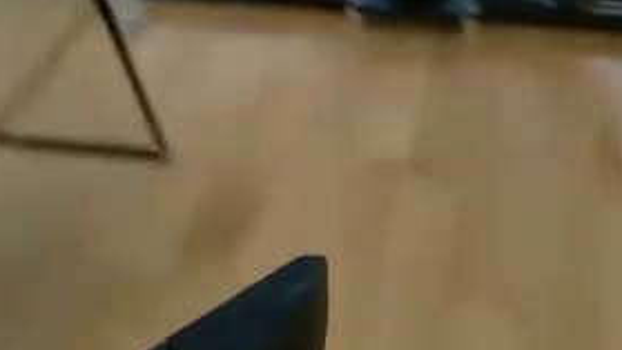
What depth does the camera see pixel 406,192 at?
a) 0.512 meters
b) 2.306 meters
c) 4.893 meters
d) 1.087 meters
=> a) 0.512 meters
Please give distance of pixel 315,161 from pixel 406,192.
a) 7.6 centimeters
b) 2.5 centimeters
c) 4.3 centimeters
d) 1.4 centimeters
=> a) 7.6 centimeters
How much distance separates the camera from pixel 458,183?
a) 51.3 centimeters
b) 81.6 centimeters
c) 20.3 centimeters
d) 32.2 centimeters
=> a) 51.3 centimeters
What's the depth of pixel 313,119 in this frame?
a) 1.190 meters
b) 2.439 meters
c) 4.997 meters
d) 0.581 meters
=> d) 0.581 meters
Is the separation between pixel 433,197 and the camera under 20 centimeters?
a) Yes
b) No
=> b) No
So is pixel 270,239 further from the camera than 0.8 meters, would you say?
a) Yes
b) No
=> b) No
